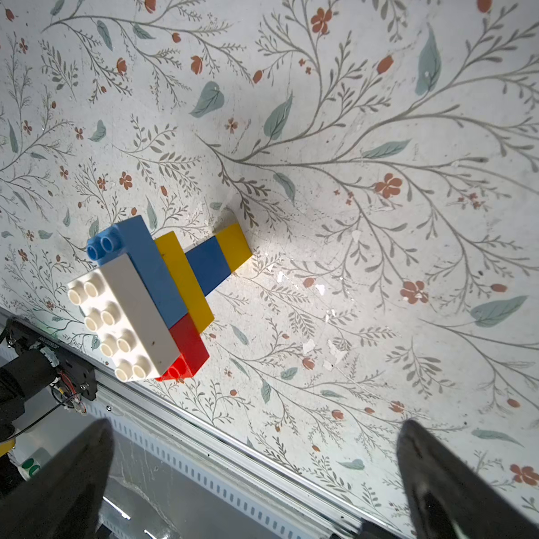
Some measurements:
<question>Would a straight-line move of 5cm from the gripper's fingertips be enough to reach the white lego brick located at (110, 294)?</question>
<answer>nope</answer>
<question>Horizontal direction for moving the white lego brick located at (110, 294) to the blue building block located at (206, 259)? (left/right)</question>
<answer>right</answer>
